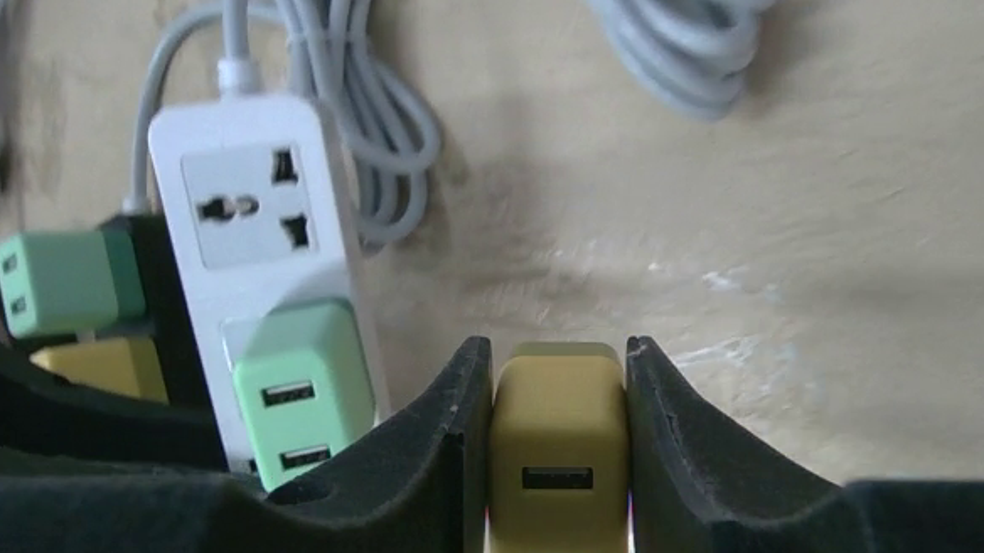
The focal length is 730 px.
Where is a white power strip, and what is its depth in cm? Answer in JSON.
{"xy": [250, 179], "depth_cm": 21.2}
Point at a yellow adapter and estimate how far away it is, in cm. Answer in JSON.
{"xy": [112, 365], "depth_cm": 30.6}
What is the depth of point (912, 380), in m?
0.210
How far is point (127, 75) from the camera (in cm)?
37.9
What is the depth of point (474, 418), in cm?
10.4
